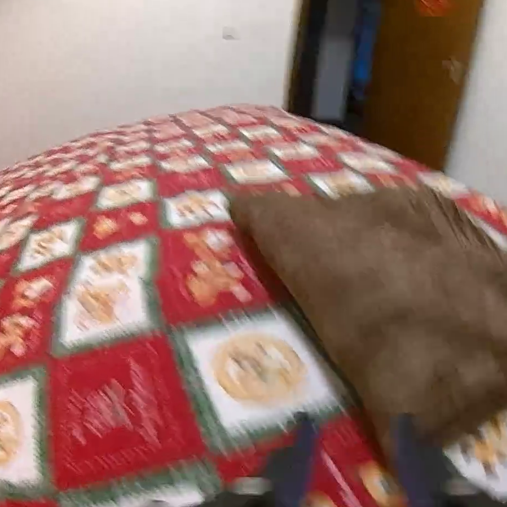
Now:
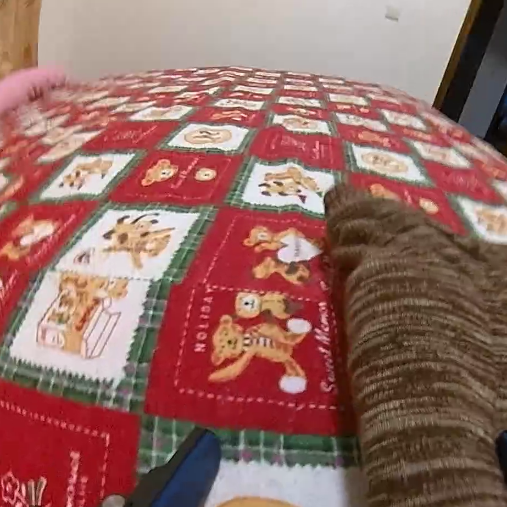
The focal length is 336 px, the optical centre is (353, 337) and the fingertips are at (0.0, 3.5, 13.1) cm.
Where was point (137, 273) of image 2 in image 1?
[127, 277]
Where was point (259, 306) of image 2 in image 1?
[207, 267]
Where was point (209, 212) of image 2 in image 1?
[153, 236]
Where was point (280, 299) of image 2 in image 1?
[216, 260]
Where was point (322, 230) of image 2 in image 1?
[227, 224]
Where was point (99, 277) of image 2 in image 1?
[103, 286]
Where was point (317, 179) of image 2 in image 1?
[211, 197]
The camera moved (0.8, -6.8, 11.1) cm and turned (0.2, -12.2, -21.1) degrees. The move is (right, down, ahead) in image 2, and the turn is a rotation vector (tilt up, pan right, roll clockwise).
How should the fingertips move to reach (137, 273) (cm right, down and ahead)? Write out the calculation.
Match in image 1: (127, 277)
Lens distortion: too large to triangulate
Depth ~ 14.5 cm
Right of the camera ~ -11.1 cm
Down from the camera ~ -3.3 cm
Offset = (right, down, depth) - fingertips = (-11.1, -3.3, 14.5) - (0.0, 3.5, 13.1) = (-11.1, -6.8, 1.4) cm
If I closed now, would that point be between the fingertips? no
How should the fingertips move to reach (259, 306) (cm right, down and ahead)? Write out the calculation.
Match in image 1: (207, 267)
Lens distortion: too large to triangulate
Depth ~ 15.1 cm
Right of the camera = (x - centre x) * depth / focal length = (259 - 353) * 15.1 / 336 = -4.2 cm
Down from the camera = (y - centre y) * depth / focal length = (306 - 337) * 15.1 / 336 = -1.4 cm
Offset = (right, down, depth) - fingertips = (-4.2, -1.4, 15.1) - (0.0, 3.5, 13.1) = (-4.2, -4.9, 2.0) cm
If I closed now, would that point be between the fingertips? no
